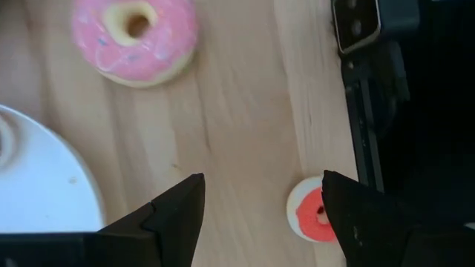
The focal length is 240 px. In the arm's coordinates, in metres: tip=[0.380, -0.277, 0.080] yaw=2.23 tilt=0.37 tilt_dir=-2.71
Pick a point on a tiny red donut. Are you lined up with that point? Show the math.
Tiny red donut: at (316, 215)
Where the gripper would land: (243, 159)
Offset right in the image: about 0.055 m
Offset up in the image: about -0.042 m
Image right, in the arm's axes = (cos(yaw), sin(yaw)) = (cos(2.23), sin(2.23)) = (-0.612, 0.790)
Image up, in the arm's axes = (-sin(yaw), cos(yaw)) = (-0.790, -0.612)
Move = offset right * image right + offset up * image up = 0.055 * (-0.612, 0.790) + (-0.042) * (-0.790, -0.612) = (0.000, 0.069) m
Goal = tip + move = (0.380, -0.277) + (0.000, 0.069) = (0.380, -0.208) m
Length of the move = sqrt(0.000^2 + 0.069^2) = 0.069 m
Lined up (within 0.02 m)? 0.069 >= 0.02, so no
